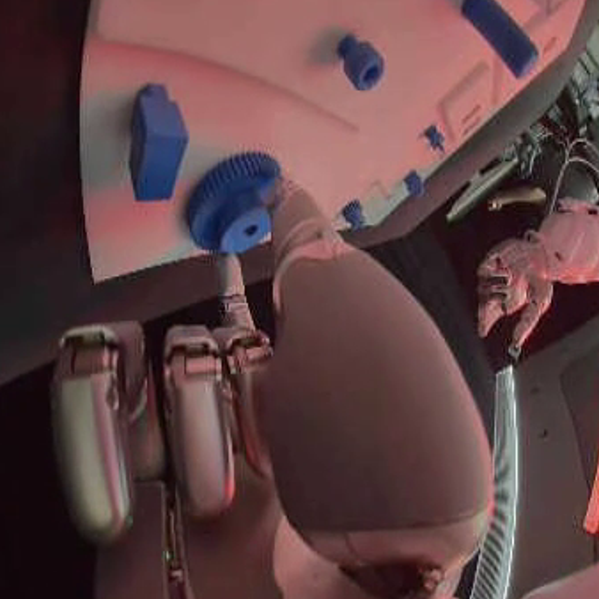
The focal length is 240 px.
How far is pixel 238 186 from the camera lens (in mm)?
108

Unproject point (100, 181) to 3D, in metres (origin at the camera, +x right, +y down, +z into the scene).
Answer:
(-0.074, -0.035, 0.067)

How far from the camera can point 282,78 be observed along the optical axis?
0.069 m

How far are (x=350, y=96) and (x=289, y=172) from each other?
0.054 meters

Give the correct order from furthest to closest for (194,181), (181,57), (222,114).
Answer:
(194,181) → (222,114) → (181,57)

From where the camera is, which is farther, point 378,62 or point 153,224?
point 153,224

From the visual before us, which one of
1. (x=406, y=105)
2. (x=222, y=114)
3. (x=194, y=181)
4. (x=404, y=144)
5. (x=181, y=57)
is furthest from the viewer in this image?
(x=404, y=144)

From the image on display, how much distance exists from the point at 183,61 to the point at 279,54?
0.097ft

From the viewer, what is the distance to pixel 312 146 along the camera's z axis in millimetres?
127

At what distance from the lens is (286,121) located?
0.100 m

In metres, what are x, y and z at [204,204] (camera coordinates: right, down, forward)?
(-0.044, -0.035, 0.103)

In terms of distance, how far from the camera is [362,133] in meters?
0.141

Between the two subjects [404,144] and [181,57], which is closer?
[181,57]

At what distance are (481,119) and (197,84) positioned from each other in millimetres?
307

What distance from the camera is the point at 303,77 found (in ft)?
0.238

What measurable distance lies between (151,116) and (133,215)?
0.056 metres

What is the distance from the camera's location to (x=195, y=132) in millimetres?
78

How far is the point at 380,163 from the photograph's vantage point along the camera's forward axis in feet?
0.642

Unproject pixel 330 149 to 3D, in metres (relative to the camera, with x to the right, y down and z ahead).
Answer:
(0.020, -0.076, 0.140)

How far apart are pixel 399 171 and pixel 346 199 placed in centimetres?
7.2

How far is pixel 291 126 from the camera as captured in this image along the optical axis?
105 mm

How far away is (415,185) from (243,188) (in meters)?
0.233

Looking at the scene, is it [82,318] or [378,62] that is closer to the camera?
[378,62]
